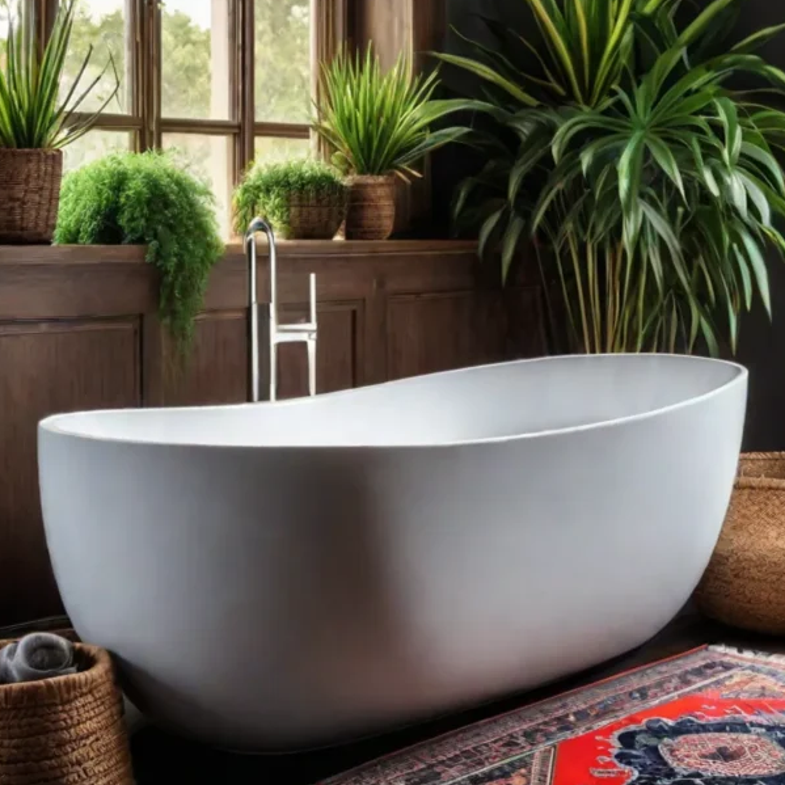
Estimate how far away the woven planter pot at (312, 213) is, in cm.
408.2
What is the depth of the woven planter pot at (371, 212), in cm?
427.3
